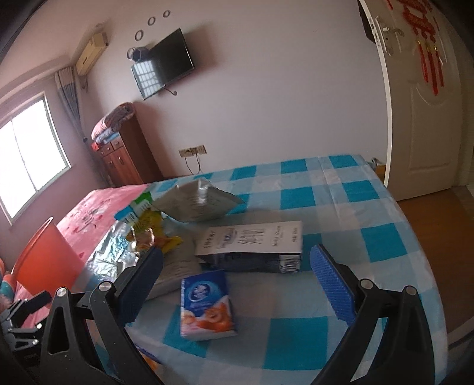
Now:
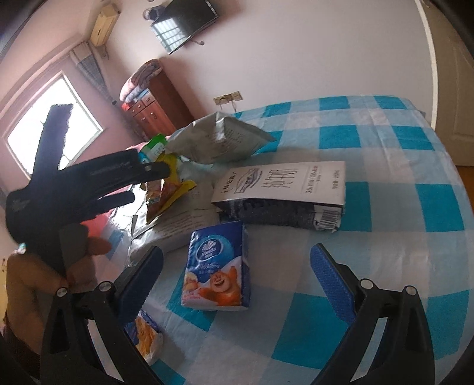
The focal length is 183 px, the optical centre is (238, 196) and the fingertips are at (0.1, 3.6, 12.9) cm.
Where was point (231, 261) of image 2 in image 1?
[221, 299]
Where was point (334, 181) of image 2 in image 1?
[293, 236]
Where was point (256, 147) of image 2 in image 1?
[228, 209]
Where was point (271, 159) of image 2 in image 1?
[242, 219]
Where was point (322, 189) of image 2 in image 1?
[284, 242]
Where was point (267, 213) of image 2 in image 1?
[243, 263]
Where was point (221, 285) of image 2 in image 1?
[215, 317]
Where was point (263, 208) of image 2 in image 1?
[240, 259]
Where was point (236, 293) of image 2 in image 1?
[228, 321]
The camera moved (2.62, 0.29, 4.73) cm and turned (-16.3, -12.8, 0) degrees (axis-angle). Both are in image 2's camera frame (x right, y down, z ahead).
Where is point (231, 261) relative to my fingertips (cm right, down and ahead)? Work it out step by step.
In image 1: (221, 299)
Lens distortion: too large to triangulate
Estimated depth: about 13.4 cm
Right of the camera: about -0.5 cm
Down from the camera: about 5.0 cm
From the fingertips = (right, down, depth) - fingertips = (-0.5, 5.0, 13.4) - (0.1, 3.6, 12.9) = (-0.6, 1.4, 0.5) cm
If I closed now, would that point be between the fingertips? maybe
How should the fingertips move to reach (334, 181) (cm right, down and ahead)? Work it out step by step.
In image 1: (293, 236)
Lens distortion: too large to triangulate
Estimated depth: about 13.1 cm
Right of the camera: about 7.6 cm
Down from the camera: about -1.2 cm
From the fingertips = (right, down, depth) - fingertips = (7.6, -1.2, 13.1) - (0.1, 3.6, 12.9) = (7.5, -4.8, 0.2) cm
If I closed now, would that point be between the fingertips? no
